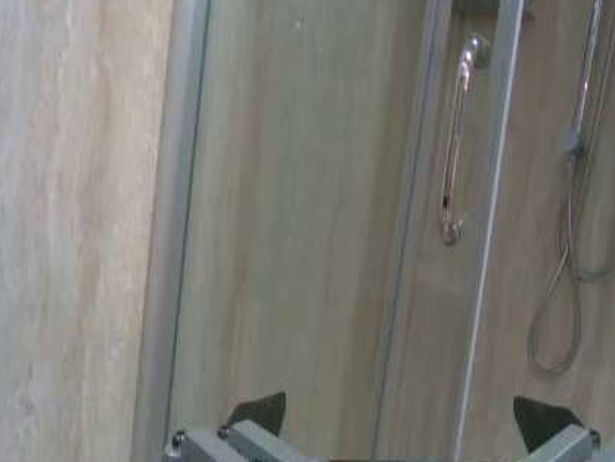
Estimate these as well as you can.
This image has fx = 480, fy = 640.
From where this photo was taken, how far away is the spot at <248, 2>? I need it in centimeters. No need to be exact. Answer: around 67cm
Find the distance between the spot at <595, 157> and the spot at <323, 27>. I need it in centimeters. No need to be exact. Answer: around 86cm
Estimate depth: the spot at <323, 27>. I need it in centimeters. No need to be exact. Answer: around 55cm
